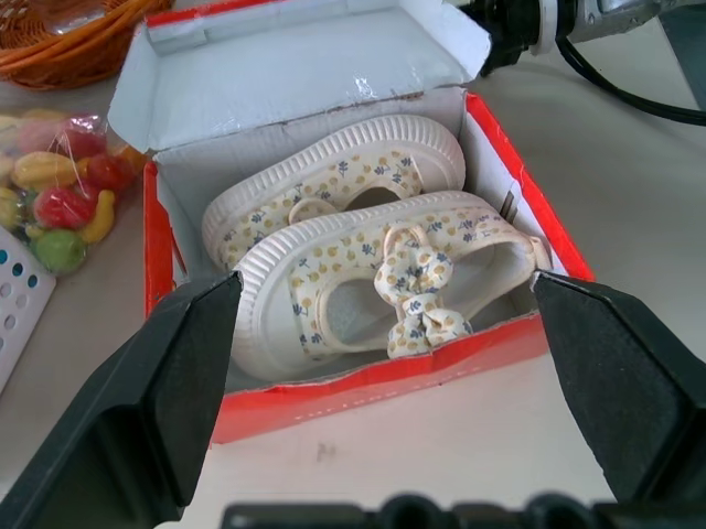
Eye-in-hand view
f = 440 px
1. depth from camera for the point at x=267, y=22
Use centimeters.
29.9 cm
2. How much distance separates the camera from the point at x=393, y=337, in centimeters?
19.4 cm
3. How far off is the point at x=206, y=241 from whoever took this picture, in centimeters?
25.2 cm
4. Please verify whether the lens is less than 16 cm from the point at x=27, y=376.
no
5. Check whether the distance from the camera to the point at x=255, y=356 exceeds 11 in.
no
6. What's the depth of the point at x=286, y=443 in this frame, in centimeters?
23.0 cm
